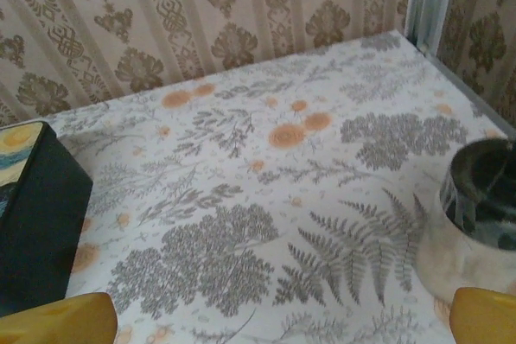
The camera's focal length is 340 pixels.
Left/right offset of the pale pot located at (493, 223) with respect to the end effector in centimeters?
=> Right: 10.7 centimeters
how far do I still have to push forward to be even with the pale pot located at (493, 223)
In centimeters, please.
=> ~7.2 centimeters
